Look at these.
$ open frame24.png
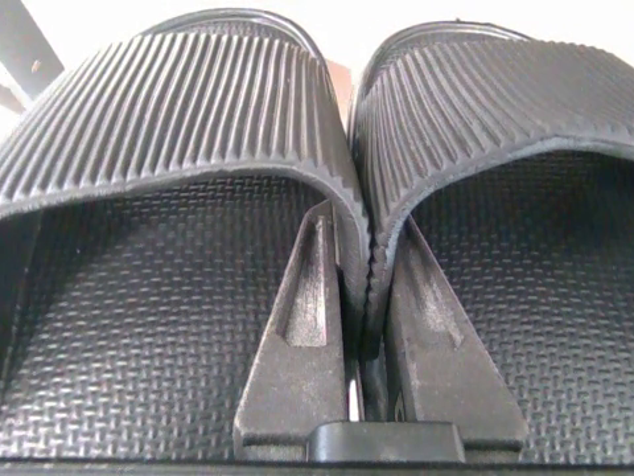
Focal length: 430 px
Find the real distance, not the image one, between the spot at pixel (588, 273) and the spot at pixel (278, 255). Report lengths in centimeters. 9.5
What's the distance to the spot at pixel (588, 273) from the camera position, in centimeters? 12.9
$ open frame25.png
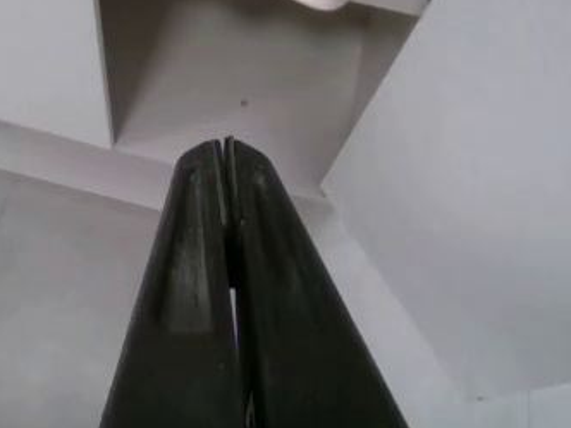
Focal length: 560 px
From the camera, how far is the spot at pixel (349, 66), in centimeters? 78.3
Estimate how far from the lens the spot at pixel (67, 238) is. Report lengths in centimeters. 73.2
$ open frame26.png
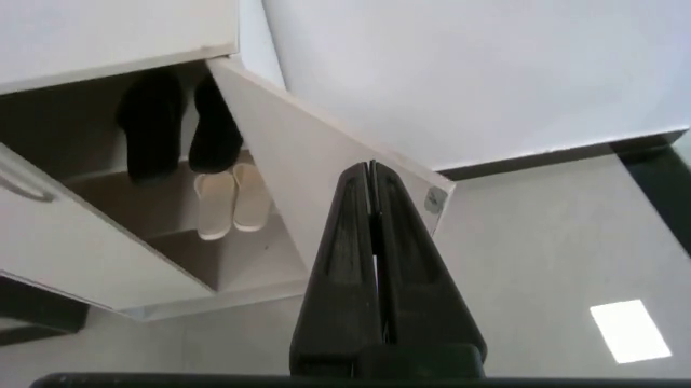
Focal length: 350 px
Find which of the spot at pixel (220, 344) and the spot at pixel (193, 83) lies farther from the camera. spot at pixel (220, 344)
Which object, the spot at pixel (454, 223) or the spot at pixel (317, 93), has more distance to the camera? spot at pixel (454, 223)
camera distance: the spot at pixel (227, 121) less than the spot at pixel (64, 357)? yep
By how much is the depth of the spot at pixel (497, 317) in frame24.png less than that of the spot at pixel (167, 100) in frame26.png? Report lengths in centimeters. 47.0
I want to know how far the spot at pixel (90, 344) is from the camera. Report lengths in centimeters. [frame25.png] 69.9
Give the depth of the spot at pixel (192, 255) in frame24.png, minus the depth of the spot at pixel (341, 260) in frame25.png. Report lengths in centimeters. -65.5
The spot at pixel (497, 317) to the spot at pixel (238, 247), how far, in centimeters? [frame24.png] 8.0
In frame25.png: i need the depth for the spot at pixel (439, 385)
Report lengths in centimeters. 75.1
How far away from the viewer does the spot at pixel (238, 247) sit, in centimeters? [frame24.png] 13.2
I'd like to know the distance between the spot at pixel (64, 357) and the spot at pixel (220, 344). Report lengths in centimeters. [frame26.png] 47.1
